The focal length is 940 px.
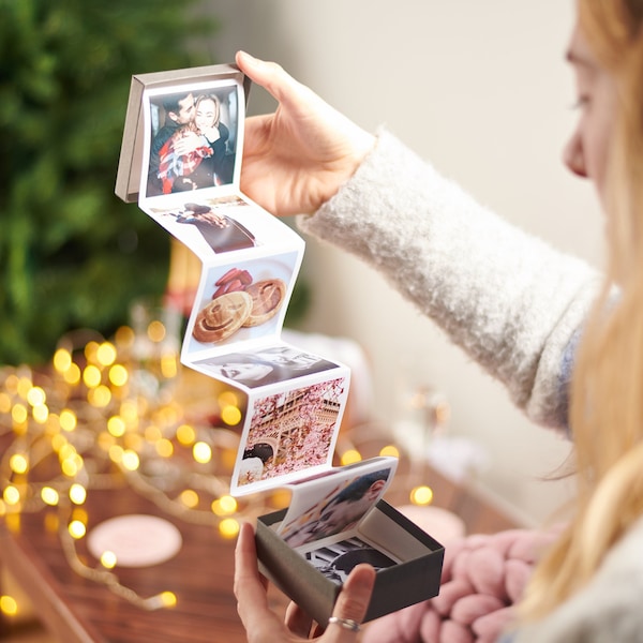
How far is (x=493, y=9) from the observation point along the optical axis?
2123 mm

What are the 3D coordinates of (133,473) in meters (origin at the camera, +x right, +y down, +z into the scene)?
(-0.34, 0.27, 1.71)

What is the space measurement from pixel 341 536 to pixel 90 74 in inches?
70.9

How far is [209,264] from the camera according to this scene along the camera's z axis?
953 millimetres

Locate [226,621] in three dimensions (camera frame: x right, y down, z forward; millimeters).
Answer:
(-134, 422, 1332)

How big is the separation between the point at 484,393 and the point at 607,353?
5.45 feet

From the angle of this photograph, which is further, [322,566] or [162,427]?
[162,427]

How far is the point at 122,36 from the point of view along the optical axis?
2496 millimetres

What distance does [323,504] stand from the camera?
3.31 feet

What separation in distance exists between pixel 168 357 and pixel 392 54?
3.61 ft

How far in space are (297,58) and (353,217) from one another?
1784 millimetres

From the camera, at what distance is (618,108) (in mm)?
719

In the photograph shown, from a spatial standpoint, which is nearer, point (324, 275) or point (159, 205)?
point (159, 205)

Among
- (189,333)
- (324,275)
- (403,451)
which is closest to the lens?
(189,333)

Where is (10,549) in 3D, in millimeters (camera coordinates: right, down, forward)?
(-502, 367, 1524)

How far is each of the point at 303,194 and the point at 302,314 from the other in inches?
70.3

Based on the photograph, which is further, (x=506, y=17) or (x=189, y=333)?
(x=506, y=17)

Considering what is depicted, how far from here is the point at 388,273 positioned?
1188 mm

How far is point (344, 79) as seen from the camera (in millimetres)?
2584

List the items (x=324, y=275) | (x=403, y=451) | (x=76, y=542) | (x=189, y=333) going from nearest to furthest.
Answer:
1. (x=189, y=333)
2. (x=76, y=542)
3. (x=403, y=451)
4. (x=324, y=275)

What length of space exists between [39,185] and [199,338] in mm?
1648

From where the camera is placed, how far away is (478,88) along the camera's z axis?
2207mm

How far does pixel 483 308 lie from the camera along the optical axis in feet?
3.84
